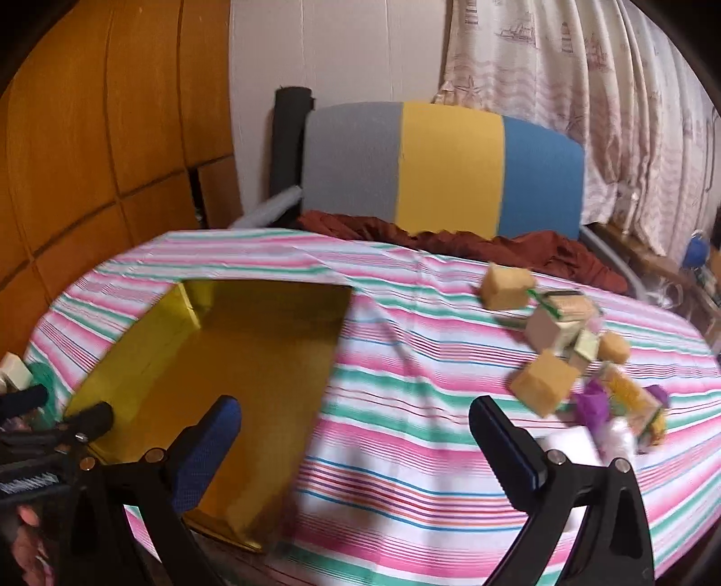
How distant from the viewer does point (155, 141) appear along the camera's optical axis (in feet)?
2.265

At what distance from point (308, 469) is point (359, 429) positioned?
0.184ft

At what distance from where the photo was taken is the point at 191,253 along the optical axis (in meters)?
0.541

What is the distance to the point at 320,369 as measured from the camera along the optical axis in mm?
286

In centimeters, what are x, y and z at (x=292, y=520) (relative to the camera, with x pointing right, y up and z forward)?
(-4.5, -15.1, 15.8)

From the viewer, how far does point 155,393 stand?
0.254 m

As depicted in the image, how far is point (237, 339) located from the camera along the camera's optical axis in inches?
12.76

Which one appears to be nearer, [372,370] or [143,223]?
[372,370]

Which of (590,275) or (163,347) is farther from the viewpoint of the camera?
(590,275)

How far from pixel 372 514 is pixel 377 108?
3.687 feet

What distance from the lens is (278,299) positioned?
0.343 metres

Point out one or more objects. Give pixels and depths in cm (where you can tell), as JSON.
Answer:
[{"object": "patterned curtain", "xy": [586, 90]}, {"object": "rust-red cloth", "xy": [517, 252]}, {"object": "striped tablecloth", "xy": [405, 450], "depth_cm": 20.6}]

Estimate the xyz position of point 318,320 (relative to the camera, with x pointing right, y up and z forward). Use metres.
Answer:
(-0.044, -0.007, 0.344)

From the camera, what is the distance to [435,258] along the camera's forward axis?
478 mm

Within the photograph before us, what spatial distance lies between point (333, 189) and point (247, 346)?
2.742ft

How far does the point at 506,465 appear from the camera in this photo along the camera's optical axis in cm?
7.0

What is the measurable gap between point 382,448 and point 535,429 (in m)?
0.150

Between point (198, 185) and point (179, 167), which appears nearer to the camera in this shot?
point (179, 167)
